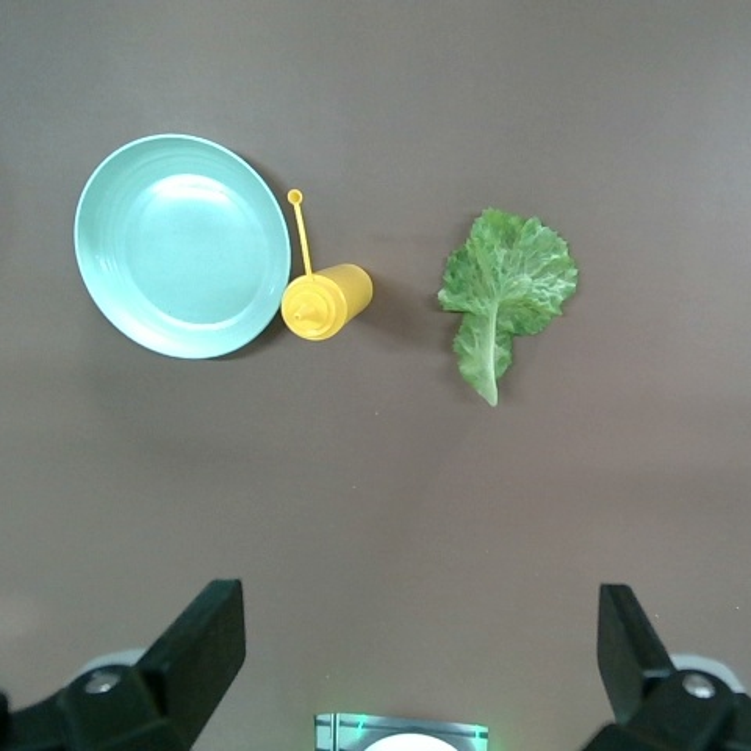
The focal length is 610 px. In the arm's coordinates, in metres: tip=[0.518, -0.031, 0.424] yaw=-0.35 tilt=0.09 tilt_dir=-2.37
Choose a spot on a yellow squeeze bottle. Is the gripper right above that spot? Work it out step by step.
Yellow squeeze bottle: at (326, 302)
Spot straight below the gripper: (468, 356)
Gap right in the picture ~ -0.096 m
Gap up in the picture ~ 0.060 m
Picture right, in the arm's axes = (cos(yaw), sin(yaw)) = (cos(-0.35), sin(-0.35)) = (0.939, -0.343)
Picture up, in the arm's axes = (-sin(yaw), cos(yaw)) = (0.343, 0.939)
Move = gap right * picture right + gap up * picture up = -0.096 * (0.939, -0.343) + 0.060 * (0.343, 0.939) = (-0.070, 0.089) m
Target = tip + move = (0.518, -0.031) + (-0.070, 0.089) = (0.448, 0.058) m
Distance to move = sqrt((-0.070)**2 + 0.089**2) = 0.113 m
Lined up (within 0.02 m)? 0.113 >= 0.02, so no
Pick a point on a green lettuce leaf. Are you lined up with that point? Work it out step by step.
Green lettuce leaf: at (503, 299)
Spot straight below the gripper: (468, 356)
Gap right in the picture ~ 0.031 m
Gap up in the picture ~ 0.052 m
Picture right, in the arm's axes = (cos(yaw), sin(yaw)) = (cos(-0.35), sin(-0.35)) = (0.939, -0.343)
Picture up, in the arm's axes = (-sin(yaw), cos(yaw)) = (0.343, 0.939)
Move = gap right * picture right + gap up * picture up = 0.031 * (0.939, -0.343) + 0.052 * (0.343, 0.939) = (0.047, 0.038) m
Target = tip + move = (0.518, -0.031) + (0.047, 0.038) = (0.565, 0.007) m
Distance to move = sqrt(0.047**2 + 0.038**2) = 0.060 m
Lined up (within 0.02 m)? 0.060 >= 0.02, so no
